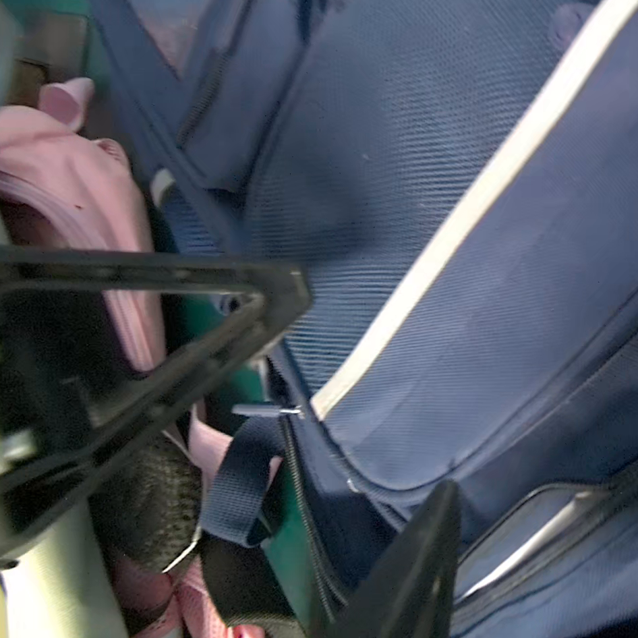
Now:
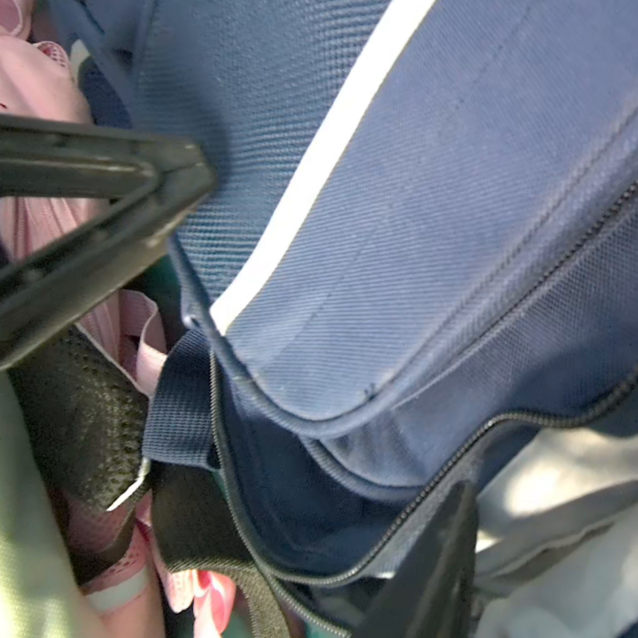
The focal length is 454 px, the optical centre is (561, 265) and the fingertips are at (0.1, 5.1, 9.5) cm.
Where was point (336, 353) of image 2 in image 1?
[420, 435]
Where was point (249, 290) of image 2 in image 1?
[345, 384]
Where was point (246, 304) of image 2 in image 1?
[342, 396]
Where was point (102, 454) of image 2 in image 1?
[161, 522]
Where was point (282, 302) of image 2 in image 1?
[372, 394]
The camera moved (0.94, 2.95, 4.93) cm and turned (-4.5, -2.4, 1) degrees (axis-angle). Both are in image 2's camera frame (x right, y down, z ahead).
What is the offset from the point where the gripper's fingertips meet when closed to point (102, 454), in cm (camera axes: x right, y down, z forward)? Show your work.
Same point in image 1: (161, 522)
Lens distortion: small
Corrected for the turn = (161, 522) rotated by (4.5, 2.4, -1) degrees = (212, 475)
Parallax in x = 212 - 102 = 110 px
Pixels from centre = 212 - 561 = -349 px
Depth = (focal length * move right - pixels from centre * move ahead) / parallax = (454 * 0.94 - (-349) * 4.93) / 110 = (426.76 - (-1720.57)) / 110 = 2147.33 / 110 = 19.5 cm
Right of the camera ~ -19.8 cm
Down from the camera ~ 7.6 cm
From the fingertips = (right, down, depth) - fingertips = (-19.8, 7.6, 19.5) - (0.1, 5.1, 9.5) = (-19.9, 2.5, 10.0) cm
Would closing now pinch that exact spot? no
